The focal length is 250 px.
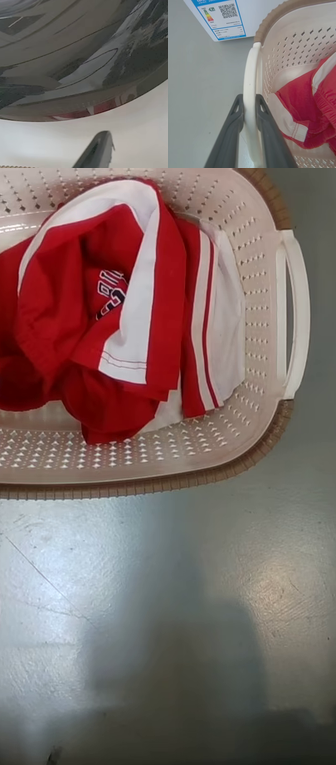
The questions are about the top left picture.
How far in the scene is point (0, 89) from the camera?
0.829 ft

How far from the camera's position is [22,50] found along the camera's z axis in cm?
22.7

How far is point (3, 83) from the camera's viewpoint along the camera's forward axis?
9.77 inches

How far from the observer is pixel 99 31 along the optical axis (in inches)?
7.57

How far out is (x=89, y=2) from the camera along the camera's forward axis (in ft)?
0.608

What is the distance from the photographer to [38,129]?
34.4 cm

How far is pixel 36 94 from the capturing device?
244 mm

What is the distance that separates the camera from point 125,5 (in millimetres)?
175

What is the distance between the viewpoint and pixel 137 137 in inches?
12.07
